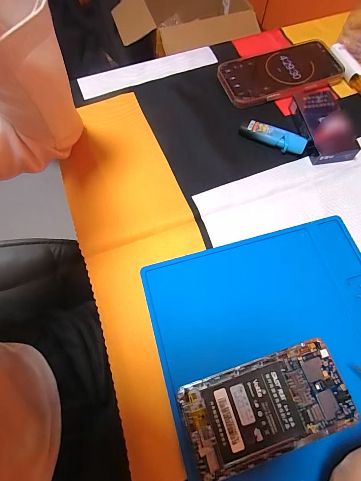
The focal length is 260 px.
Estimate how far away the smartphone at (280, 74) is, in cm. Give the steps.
Edge pixels: (222, 87), (336, 59)
Real span across the line of sight ≈ 16.5 cm
Span in the image = √((336 − 222)² + (87 − 59)²) = 117 px
Distance = focal length × real span / span in the image = 260 × 16.5 / 117 = 36.7 cm
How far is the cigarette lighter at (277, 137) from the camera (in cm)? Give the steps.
Edge pixels: (240, 127), (305, 148)
Real span across the line of sight ≈ 8.7 cm
Span in the image = √((305 − 240)² + (148 − 127)²) = 68 px
Distance = focal length × real span / span in the image = 260 × 8.7 / 68 = 33.3 cm
